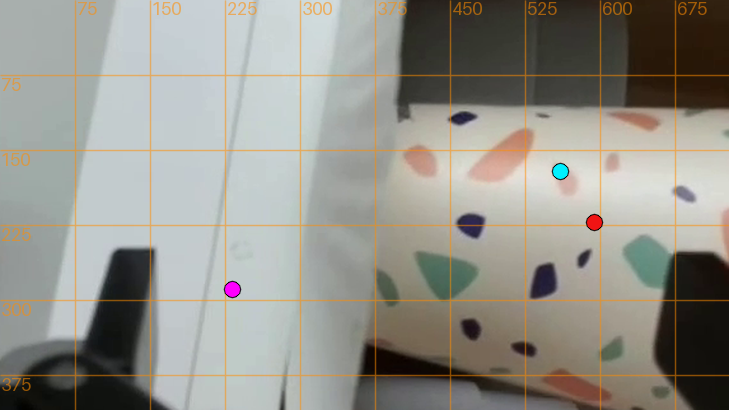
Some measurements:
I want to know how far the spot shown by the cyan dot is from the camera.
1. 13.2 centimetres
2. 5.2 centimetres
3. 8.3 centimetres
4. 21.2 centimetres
4.

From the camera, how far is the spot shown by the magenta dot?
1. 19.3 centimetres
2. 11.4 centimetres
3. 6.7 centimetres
1.

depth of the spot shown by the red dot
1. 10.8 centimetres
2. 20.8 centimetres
2.

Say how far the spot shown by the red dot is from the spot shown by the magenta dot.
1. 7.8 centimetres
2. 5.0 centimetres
1.

